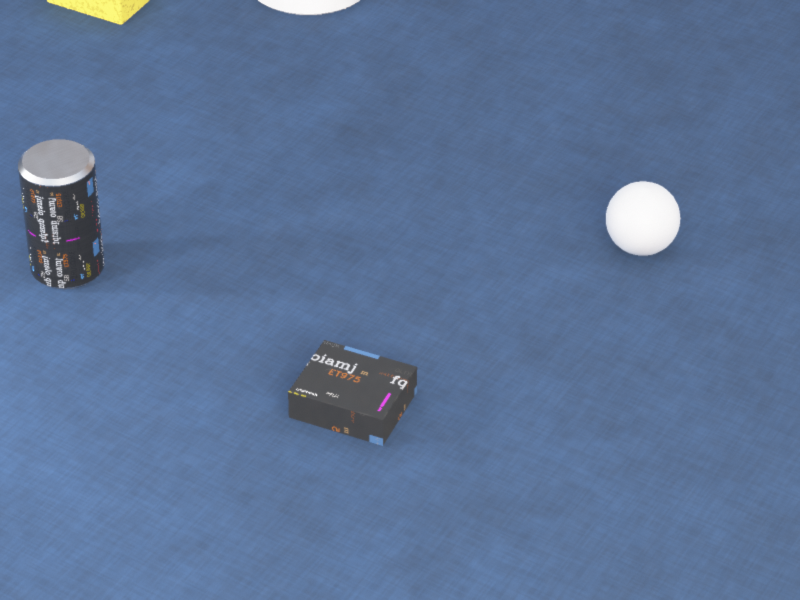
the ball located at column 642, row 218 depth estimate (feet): 6.7
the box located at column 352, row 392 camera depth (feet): 6.2
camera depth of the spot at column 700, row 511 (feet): 6.0
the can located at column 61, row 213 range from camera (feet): 6.5
